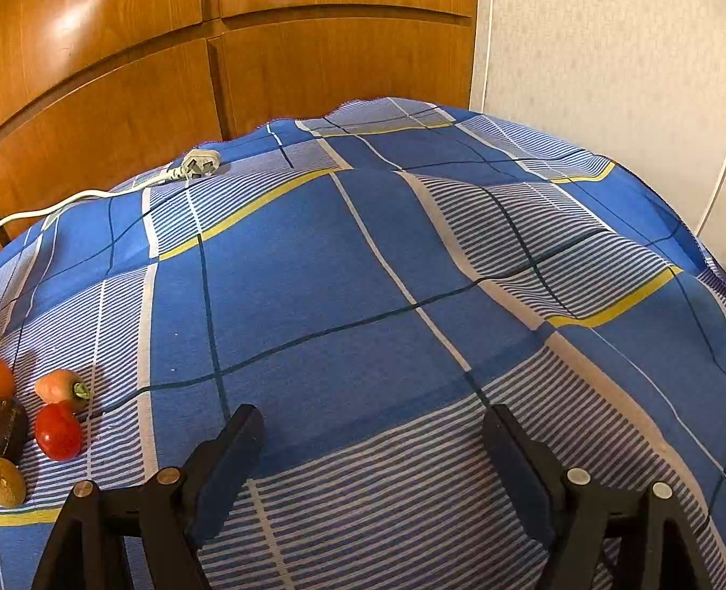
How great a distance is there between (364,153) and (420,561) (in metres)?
0.31

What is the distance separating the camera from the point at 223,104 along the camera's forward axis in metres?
0.33

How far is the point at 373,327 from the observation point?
14.5cm

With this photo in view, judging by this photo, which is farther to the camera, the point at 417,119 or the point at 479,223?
the point at 417,119

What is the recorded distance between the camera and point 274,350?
137mm

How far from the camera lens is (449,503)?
89 millimetres

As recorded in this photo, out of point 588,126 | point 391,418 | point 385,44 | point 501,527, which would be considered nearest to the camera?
point 501,527

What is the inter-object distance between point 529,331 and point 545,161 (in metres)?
0.27

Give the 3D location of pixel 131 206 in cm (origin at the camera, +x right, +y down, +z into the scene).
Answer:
(-18.4, -7.4, 21.0)

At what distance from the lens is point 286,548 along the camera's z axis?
79 millimetres

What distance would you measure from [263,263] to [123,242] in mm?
134

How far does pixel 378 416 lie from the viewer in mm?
114

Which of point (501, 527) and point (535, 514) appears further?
point (501, 527)

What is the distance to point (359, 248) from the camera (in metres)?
0.18

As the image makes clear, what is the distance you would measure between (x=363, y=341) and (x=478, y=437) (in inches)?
2.44

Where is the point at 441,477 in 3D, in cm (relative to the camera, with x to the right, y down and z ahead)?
(2.6, 6.1, 9.6)

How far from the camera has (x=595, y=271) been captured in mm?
156

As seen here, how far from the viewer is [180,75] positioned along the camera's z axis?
0.28 m

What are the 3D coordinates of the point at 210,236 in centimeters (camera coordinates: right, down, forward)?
(-9.9, -3.9, 19.7)

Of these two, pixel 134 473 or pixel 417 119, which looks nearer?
pixel 134 473

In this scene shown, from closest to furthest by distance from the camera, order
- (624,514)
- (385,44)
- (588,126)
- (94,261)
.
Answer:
1. (624,514)
2. (94,261)
3. (588,126)
4. (385,44)

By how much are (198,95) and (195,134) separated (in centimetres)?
5.2

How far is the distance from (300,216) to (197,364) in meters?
0.10
